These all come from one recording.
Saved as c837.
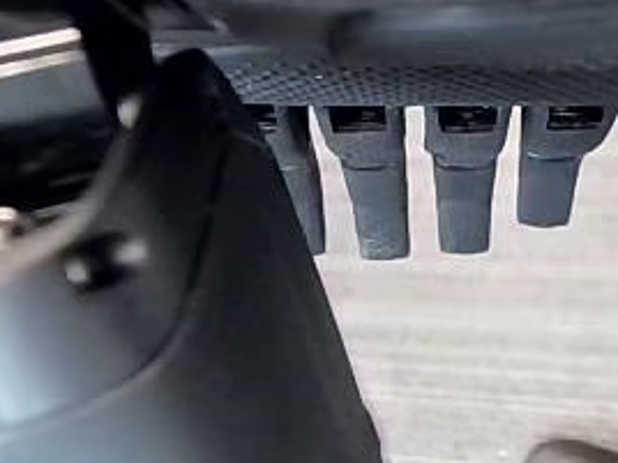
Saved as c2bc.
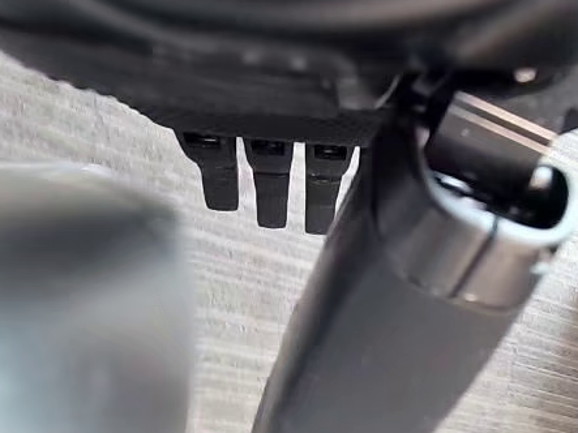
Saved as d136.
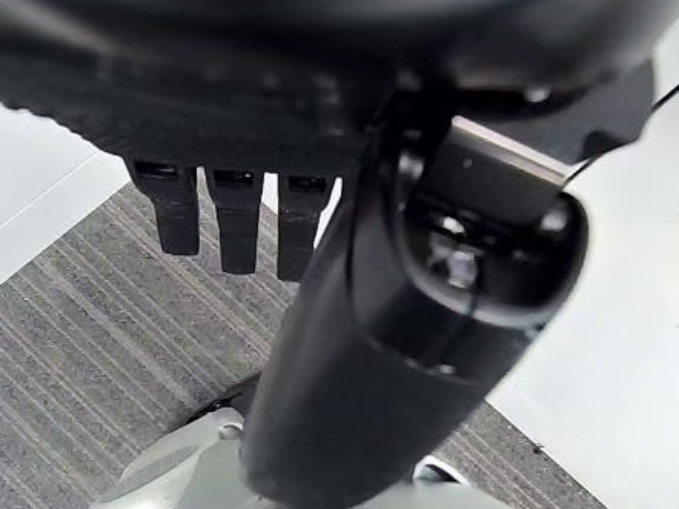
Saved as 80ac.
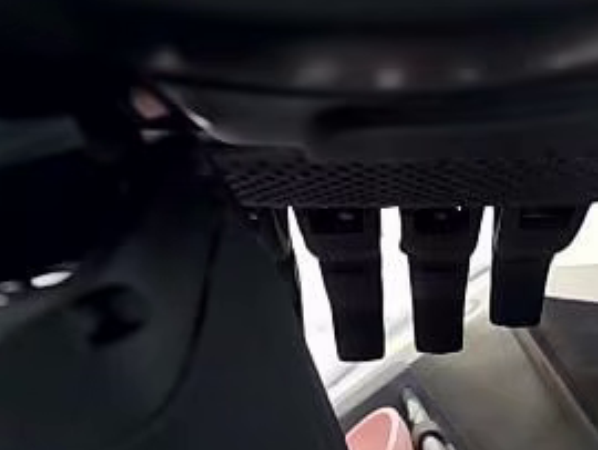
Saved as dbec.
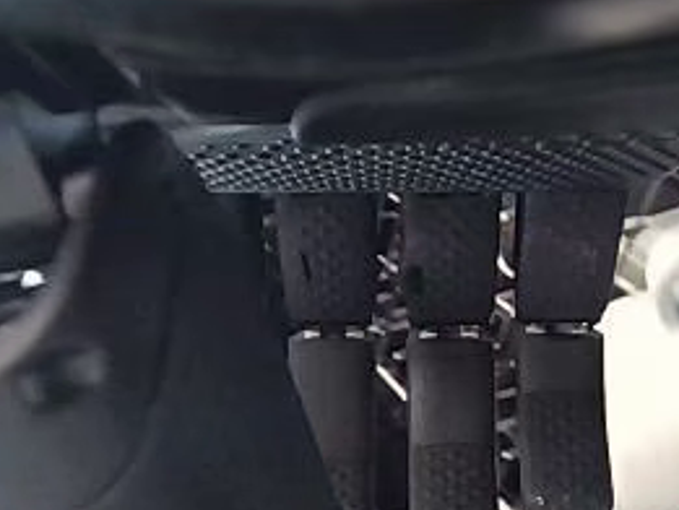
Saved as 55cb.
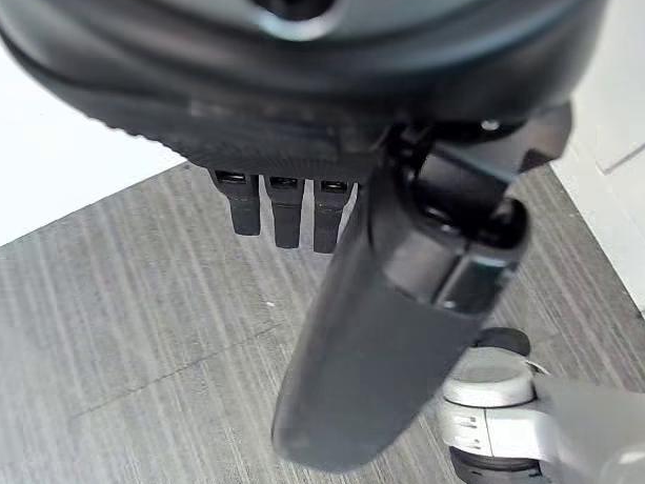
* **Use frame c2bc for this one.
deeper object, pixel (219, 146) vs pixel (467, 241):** pixel (219, 146)
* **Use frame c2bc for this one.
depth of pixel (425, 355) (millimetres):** 62
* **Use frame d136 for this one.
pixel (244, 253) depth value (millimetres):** 161
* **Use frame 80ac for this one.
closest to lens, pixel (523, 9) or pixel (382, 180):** pixel (523, 9)
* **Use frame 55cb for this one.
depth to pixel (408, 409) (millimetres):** 83
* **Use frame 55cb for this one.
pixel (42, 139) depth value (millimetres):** 595
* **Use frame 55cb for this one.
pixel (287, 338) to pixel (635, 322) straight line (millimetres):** 672
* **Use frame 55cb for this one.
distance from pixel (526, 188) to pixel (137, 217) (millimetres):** 871
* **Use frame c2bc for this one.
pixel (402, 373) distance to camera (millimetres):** 65
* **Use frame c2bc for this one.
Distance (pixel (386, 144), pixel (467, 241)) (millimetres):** 19
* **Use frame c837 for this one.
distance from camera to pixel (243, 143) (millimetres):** 63
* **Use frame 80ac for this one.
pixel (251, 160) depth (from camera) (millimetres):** 71
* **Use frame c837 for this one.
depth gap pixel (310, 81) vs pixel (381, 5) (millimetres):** 21
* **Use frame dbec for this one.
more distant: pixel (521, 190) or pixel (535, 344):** pixel (535, 344)
